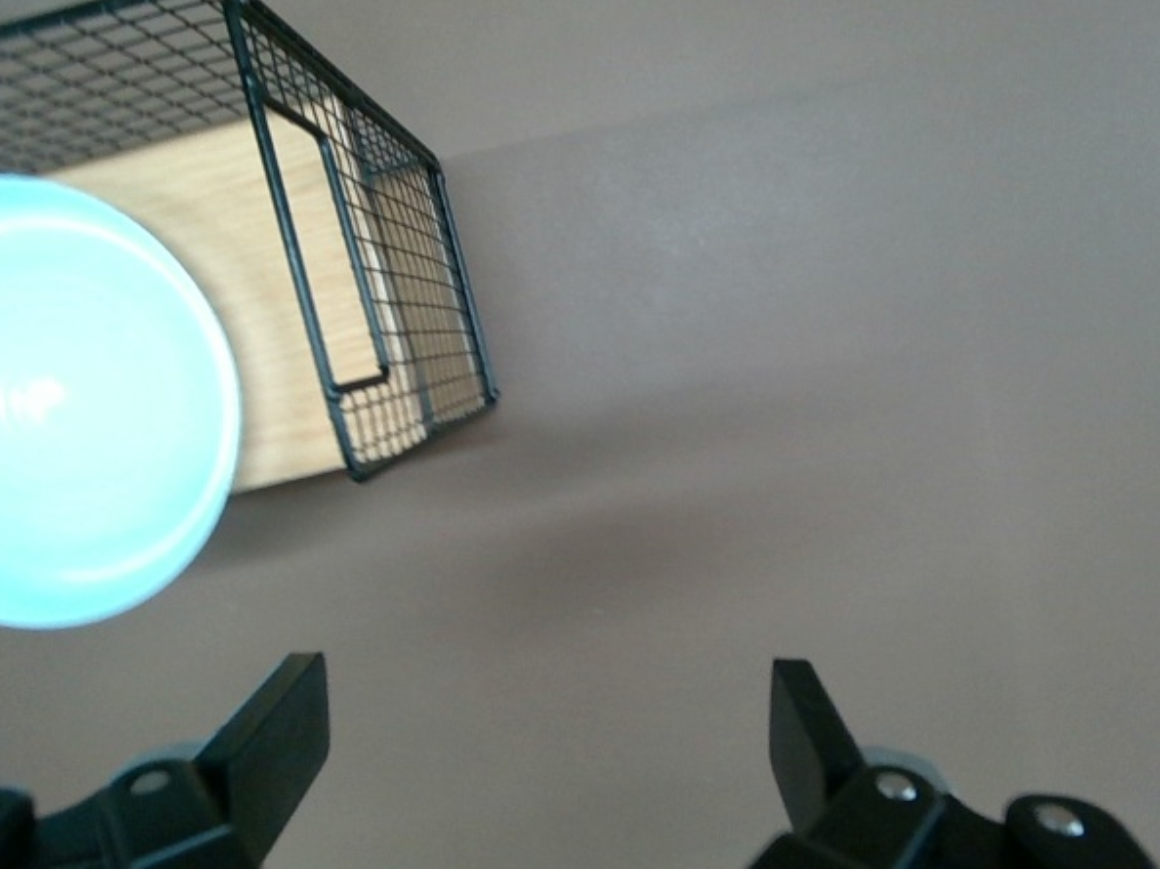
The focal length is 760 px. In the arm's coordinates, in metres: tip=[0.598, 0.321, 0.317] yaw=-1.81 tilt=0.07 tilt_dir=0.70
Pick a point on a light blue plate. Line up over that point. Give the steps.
Light blue plate: at (108, 401)
Going straight down, the gripper lands at: (611, 458)
Gap right in the image ~ -0.210 m
Gap up in the image ~ 0.050 m
Image right, in the arm's axes = (cos(yaw), sin(yaw)) = (cos(-1.81), sin(-1.81)) = (-0.237, -0.972)
Image up, in the arm's axes = (-sin(yaw), cos(yaw)) = (0.972, -0.237)
Move = gap right * image right + gap up * image up = -0.210 * (-0.237, -0.972) + 0.050 * (0.972, -0.237) = (0.098, 0.192) m
Goal = tip + move = (0.598, 0.321) + (0.098, 0.192) = (0.696, 0.513) m
Distance to move = sqrt(0.098**2 + 0.192**2) = 0.216 m
Already lined up (within 0.02 m)? 0.216 >= 0.02, so no
